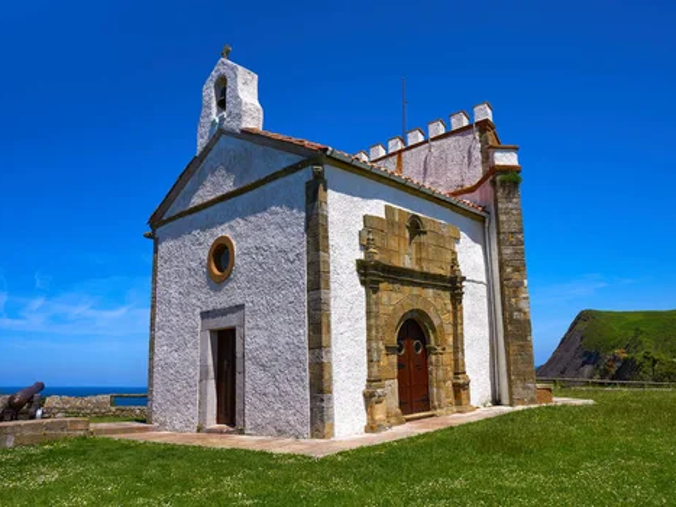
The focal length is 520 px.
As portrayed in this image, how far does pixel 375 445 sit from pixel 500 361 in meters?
6.56

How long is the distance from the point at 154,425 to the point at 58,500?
23.5 feet

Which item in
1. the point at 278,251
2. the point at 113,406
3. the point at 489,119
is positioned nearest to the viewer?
the point at 278,251

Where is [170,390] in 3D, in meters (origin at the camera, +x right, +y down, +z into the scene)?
(-4.04, 3.29, 12.51)

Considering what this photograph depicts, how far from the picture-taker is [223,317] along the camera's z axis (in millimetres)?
11337

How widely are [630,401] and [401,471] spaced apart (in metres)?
8.79

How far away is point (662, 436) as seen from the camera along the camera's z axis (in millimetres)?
7865

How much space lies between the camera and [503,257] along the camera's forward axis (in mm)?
13774

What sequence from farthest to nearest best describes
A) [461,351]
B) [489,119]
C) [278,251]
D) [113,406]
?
[113,406] → [489,119] → [461,351] → [278,251]

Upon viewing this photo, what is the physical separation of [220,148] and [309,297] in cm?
510

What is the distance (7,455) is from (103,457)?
172 cm

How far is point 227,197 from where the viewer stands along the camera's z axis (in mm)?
11931

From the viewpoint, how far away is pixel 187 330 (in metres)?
12.3

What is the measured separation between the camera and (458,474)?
20.3ft

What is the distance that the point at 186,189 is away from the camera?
44.2ft

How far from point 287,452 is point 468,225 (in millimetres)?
8235

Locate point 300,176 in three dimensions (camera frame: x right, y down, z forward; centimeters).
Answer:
(-74, -153, 1023)

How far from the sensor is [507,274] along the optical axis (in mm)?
13671

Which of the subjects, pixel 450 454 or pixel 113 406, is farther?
pixel 113 406

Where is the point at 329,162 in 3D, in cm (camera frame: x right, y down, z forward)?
(-17, -176, 1005)

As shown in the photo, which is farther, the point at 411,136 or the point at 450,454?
the point at 411,136

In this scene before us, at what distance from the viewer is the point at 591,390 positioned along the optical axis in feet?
62.2

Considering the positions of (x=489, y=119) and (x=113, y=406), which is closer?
(x=489, y=119)
